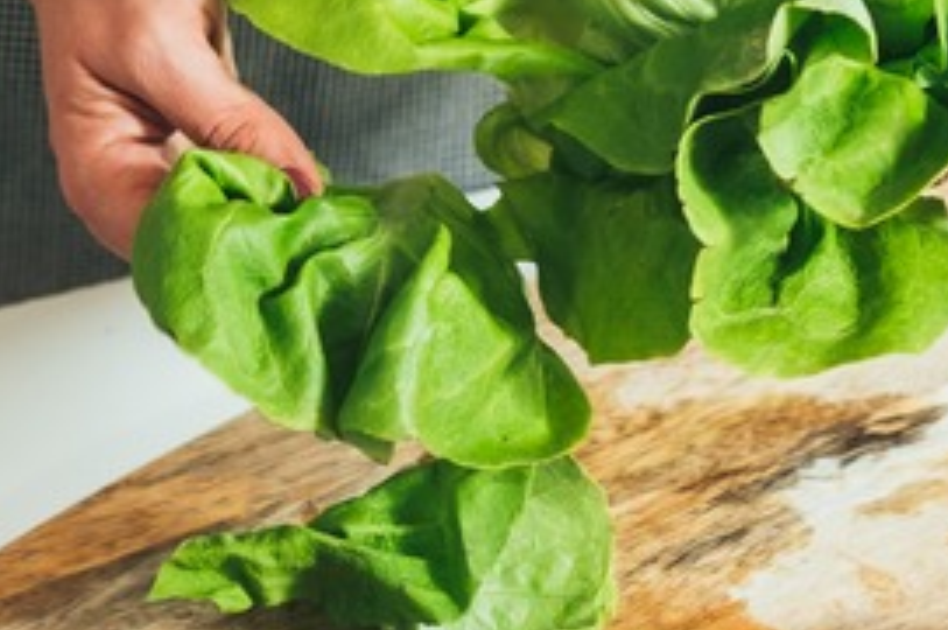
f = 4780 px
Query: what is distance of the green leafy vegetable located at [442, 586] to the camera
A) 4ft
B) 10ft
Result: A
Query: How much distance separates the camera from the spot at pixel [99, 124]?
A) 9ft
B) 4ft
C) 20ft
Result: B
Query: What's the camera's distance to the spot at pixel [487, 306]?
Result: 4ft
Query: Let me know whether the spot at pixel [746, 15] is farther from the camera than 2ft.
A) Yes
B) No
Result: A
